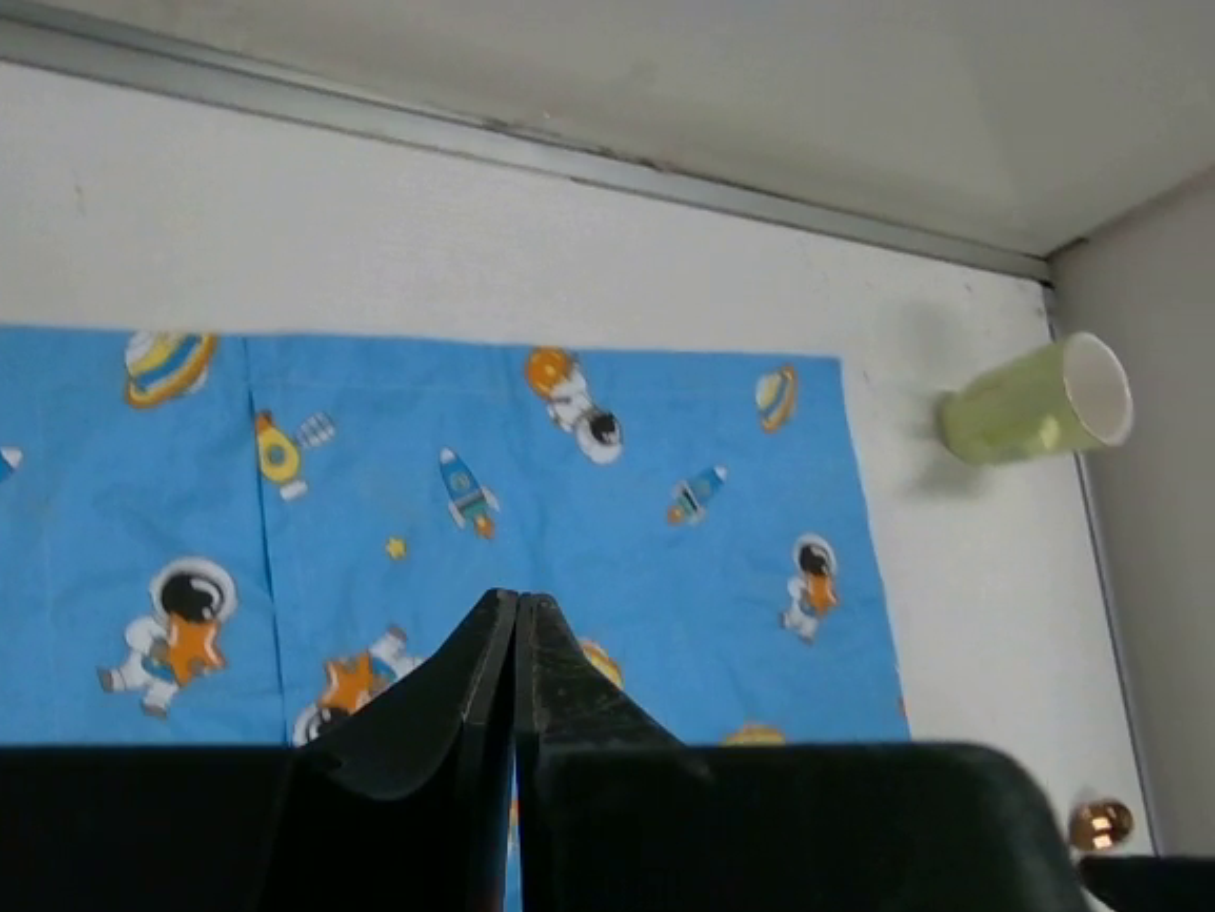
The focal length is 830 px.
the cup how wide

76 mm

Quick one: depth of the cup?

585 mm

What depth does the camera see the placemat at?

451 mm

